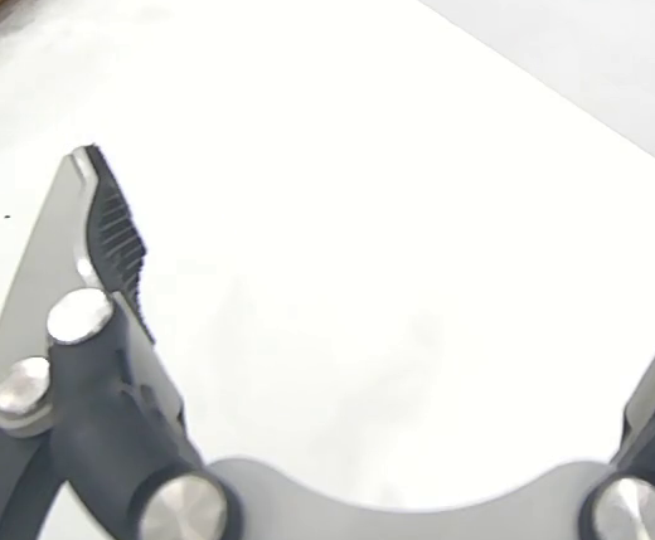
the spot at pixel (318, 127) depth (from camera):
42.0 cm
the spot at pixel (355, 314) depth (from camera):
35.5 cm
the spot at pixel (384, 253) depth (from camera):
36.4 cm
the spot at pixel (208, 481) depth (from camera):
6.7 cm
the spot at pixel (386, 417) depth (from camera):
32.6 cm
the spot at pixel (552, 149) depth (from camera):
34.9 cm
